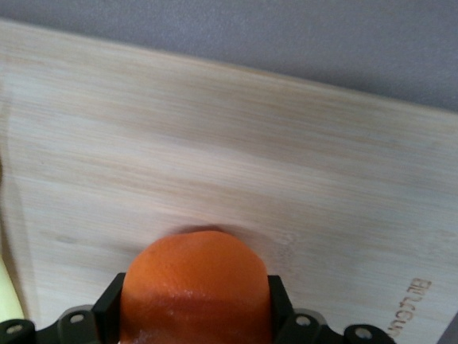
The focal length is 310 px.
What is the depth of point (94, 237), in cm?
17.2
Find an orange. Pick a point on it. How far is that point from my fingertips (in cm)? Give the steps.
Where the fingertips would meet: pixel (198, 298), depth ≈ 16.4 cm
Orange: pixel (195, 301), depth ≈ 11.9 cm
Ahead = object depth - fingertip depth = 11.9 - 16.4 = -4.5 cm
Right of the fingertips ≈ 0.2 cm
Down from the fingertips ≈ -1.6 cm
Distance = √(ahead² + right² + down²) = √((-4.5)² + 0.2² + (-1.6)²) = 4.8 cm
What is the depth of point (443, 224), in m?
0.152
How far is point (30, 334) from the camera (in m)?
0.104
